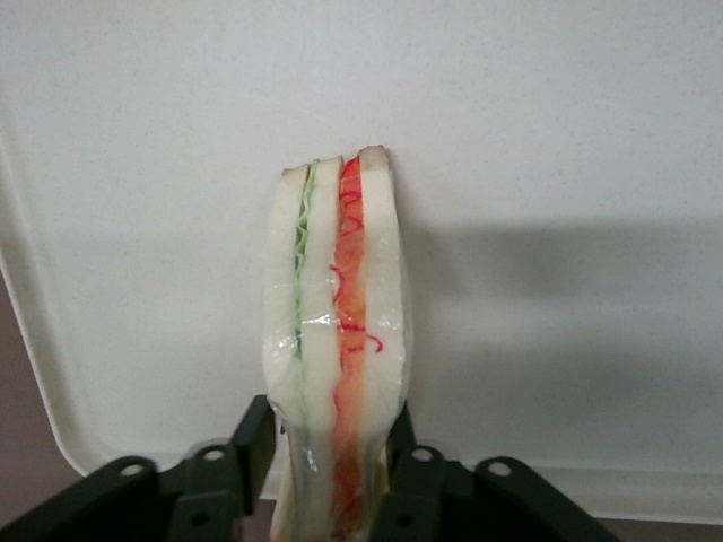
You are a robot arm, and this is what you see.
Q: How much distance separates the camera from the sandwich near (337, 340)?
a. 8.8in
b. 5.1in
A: b
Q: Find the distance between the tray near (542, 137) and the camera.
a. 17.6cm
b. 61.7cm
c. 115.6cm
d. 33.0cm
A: a
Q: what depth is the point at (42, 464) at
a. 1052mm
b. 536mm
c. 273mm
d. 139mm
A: c
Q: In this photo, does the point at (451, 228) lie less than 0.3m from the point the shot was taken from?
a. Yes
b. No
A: a
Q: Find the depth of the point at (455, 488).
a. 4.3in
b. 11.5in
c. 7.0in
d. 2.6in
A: a
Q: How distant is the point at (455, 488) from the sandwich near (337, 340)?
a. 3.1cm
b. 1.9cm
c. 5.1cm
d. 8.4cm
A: c
